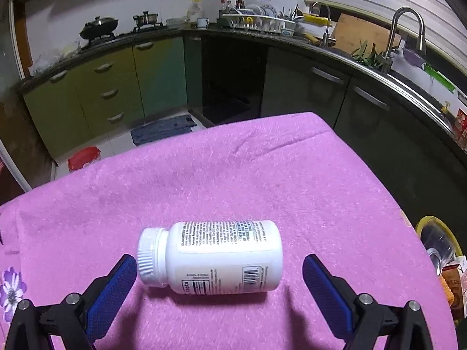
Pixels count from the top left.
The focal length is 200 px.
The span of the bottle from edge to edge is 1.7 in.
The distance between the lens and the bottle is 4.1 in.
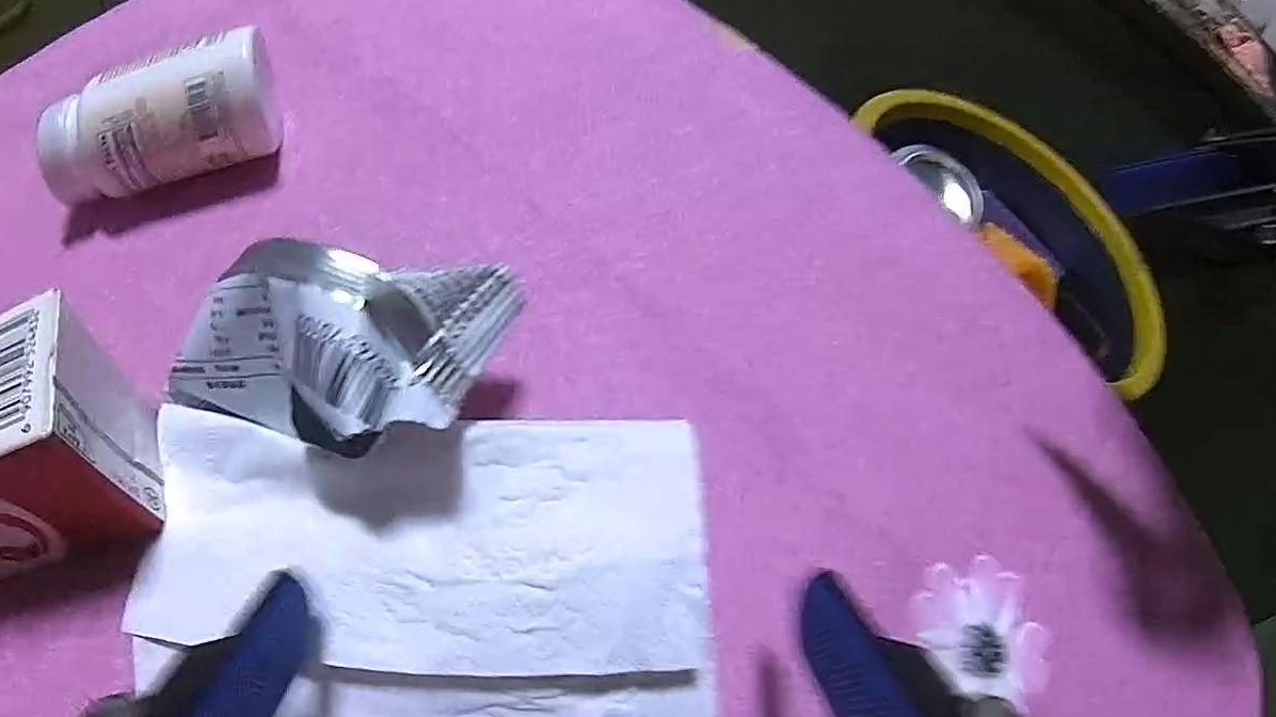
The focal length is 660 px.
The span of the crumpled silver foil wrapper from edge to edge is 1.5 in.
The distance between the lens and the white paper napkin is 4.7 in.
